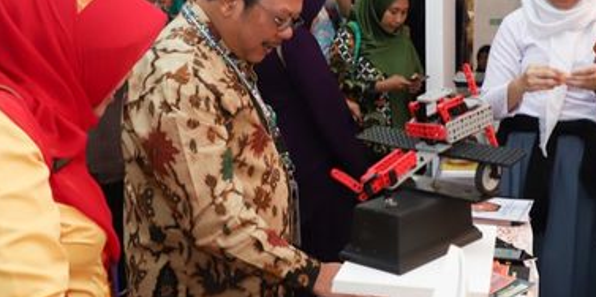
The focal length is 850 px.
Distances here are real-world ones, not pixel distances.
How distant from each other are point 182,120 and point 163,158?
0.26 feet

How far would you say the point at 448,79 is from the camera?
276 centimetres

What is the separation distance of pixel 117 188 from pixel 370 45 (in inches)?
61.0

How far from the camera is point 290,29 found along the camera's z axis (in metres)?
1.77

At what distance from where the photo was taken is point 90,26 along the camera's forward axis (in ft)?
4.23

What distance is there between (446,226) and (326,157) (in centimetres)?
203

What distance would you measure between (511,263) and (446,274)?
1.43m

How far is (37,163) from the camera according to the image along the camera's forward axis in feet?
3.58

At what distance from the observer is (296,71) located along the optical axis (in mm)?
3156

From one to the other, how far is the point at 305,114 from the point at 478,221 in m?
1.18

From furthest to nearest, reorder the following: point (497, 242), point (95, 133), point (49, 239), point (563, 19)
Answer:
point (95, 133), point (563, 19), point (497, 242), point (49, 239)

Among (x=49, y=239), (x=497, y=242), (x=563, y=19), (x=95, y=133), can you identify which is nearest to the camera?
(x=49, y=239)

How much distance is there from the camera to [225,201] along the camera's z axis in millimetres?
1541

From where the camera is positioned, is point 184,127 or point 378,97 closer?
point 184,127

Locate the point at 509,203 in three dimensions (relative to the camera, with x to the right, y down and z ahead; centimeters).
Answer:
(62, 16, 245)

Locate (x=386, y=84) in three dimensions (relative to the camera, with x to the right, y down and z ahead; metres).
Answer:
(0.44, -0.32, 4.16)

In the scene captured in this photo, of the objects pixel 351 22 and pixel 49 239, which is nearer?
pixel 49 239

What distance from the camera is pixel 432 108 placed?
146 centimetres

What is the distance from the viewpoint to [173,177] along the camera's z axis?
1.56 m

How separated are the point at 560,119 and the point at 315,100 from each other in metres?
0.98

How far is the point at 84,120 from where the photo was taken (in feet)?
4.38

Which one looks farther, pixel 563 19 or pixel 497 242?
pixel 563 19

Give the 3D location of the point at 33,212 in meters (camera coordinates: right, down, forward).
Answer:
(-0.32, 0.08, 1.05)
